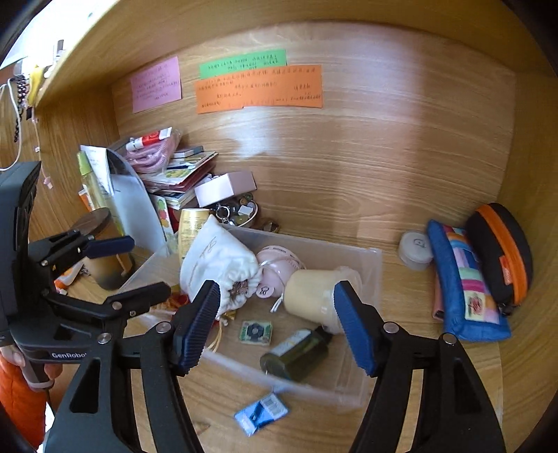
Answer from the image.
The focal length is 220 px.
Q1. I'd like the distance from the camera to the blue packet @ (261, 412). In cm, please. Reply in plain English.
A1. Somewhere near 14.8 centimeters.

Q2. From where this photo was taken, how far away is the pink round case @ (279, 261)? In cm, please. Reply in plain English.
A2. 23.2 centimeters, roughly.

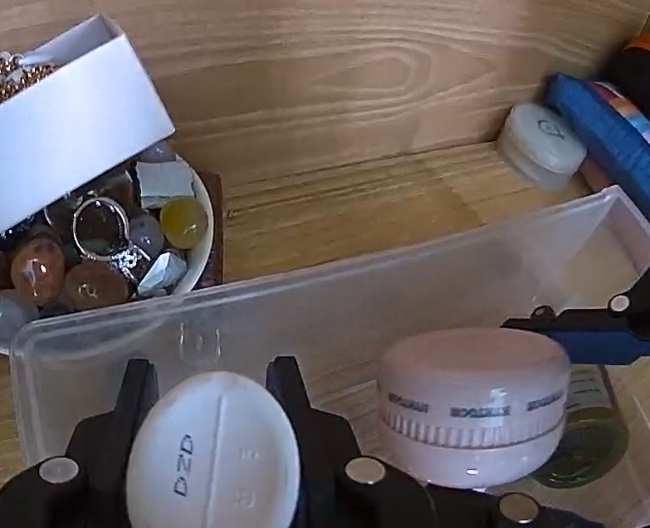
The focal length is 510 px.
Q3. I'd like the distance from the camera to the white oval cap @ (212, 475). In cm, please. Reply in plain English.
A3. Somewhere near 7.3 centimeters.

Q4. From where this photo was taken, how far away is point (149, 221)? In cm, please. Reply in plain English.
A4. 16.7 centimeters, roughly.

